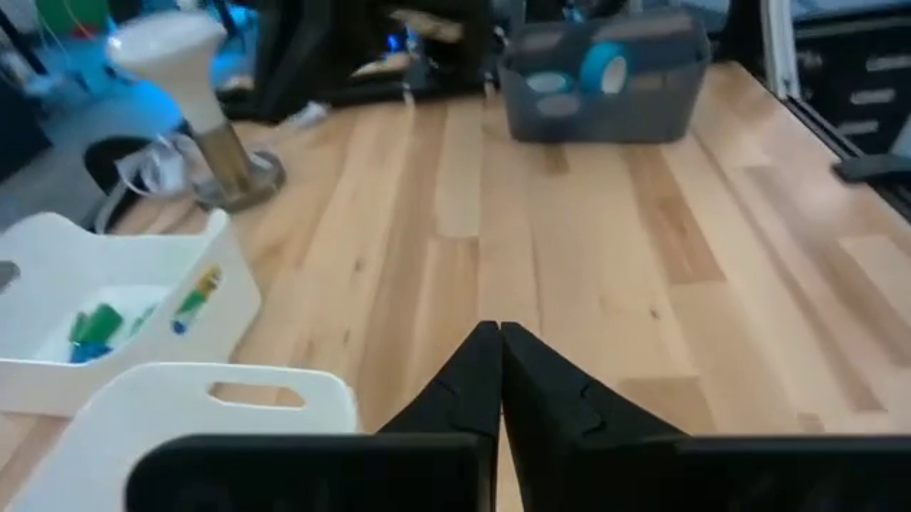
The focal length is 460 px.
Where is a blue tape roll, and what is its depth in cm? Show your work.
Position in the image: (605, 63)
Endpoints: (581, 67), (628, 67)
Apparent size = 628 − 581 = 47 px
Physical size ≈ 4.5 cm
Distance = focal length × physical size ÷ apparent size = 460 × 4.5 ÷ 47 = 44.0 cm
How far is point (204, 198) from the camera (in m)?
0.485
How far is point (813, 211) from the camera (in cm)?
36.0
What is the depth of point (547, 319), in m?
0.321
